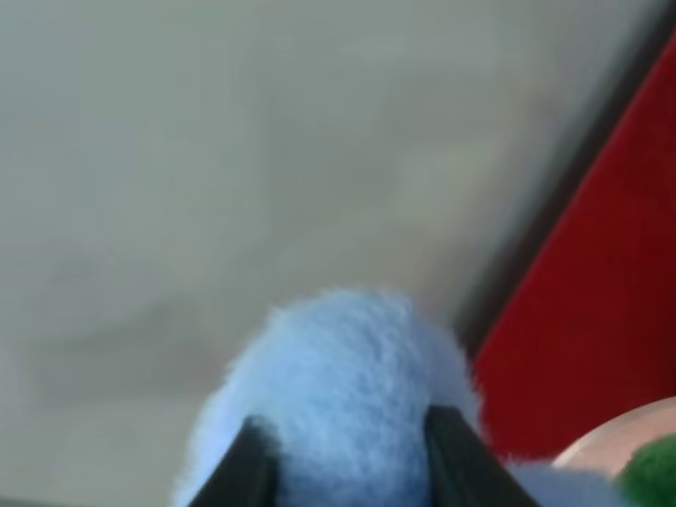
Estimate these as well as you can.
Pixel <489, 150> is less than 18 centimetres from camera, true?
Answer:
no
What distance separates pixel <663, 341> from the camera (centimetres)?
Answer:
33 centimetres
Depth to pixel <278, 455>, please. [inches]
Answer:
4 inches
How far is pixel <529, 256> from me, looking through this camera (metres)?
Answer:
0.38 metres
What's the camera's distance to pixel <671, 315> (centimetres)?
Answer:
33 centimetres
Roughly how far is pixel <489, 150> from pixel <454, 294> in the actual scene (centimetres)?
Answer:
7 centimetres
